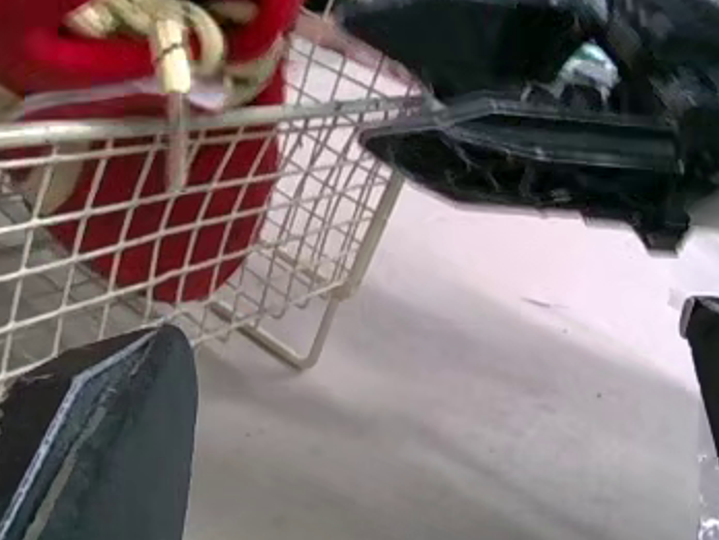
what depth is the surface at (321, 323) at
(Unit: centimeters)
29.6 centimeters
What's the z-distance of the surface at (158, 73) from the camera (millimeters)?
152 millimeters
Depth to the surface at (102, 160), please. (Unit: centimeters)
17.3 centimeters
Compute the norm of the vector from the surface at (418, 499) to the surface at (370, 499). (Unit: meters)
0.017 meters
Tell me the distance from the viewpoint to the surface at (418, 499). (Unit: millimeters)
246 millimeters
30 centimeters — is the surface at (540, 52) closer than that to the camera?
Yes
